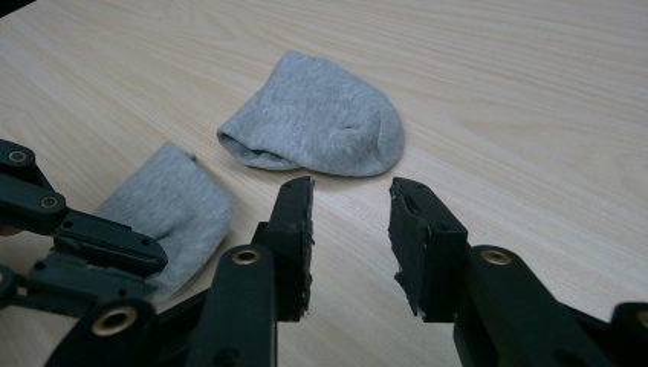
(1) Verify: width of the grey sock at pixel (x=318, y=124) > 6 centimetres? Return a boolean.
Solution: True
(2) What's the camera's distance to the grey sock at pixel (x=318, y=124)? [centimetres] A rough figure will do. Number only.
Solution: 19
